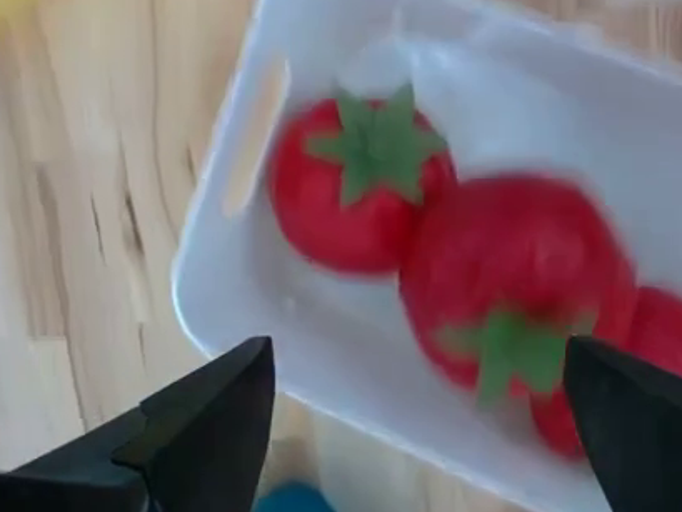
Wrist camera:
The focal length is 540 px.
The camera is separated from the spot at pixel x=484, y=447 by 17.3 centimetres.
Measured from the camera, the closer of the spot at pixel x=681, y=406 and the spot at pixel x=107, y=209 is the spot at pixel x=681, y=406.
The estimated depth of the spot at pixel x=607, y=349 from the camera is 9.6 centimetres.
